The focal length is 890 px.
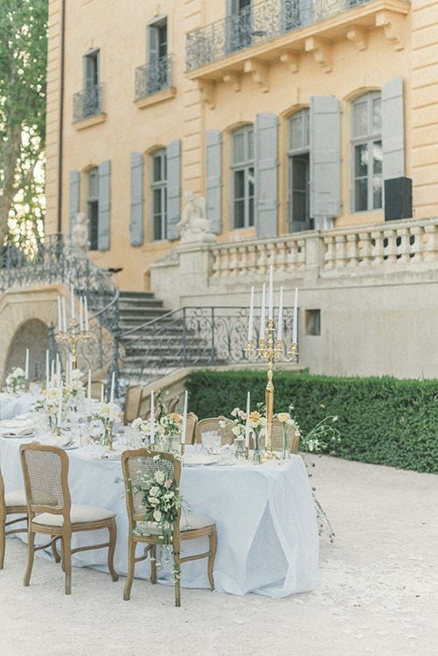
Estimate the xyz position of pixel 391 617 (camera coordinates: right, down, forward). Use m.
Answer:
(1.02, 1.71, 5.29)

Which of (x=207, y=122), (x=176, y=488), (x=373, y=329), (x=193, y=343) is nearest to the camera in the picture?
(x=176, y=488)

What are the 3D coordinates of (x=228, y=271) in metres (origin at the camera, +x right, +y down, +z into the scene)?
(0.17, -1.00, 15.81)

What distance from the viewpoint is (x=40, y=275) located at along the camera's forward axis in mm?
17922

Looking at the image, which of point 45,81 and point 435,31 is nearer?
point 435,31

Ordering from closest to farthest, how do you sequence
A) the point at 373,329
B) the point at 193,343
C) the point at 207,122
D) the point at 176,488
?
the point at 176,488 < the point at 373,329 < the point at 193,343 < the point at 207,122

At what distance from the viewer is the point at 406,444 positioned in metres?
10.5

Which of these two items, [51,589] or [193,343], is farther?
[193,343]

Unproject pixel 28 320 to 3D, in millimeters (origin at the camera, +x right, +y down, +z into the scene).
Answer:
(-3855, -150, 18094)

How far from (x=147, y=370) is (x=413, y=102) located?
6.13m

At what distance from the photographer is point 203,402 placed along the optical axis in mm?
13430

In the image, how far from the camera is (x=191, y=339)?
15.5m

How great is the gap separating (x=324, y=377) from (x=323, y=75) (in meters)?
6.73

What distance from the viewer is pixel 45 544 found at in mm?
6680

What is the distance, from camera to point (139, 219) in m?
20.7

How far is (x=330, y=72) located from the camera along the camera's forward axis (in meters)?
16.1

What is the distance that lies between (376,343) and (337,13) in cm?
591

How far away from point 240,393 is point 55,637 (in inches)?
319

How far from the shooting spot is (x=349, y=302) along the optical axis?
529 inches

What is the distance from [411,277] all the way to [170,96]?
934 cm

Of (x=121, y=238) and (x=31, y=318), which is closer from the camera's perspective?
(x=31, y=318)

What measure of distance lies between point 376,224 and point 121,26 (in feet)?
38.2

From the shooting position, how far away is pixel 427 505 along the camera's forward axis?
27.8ft
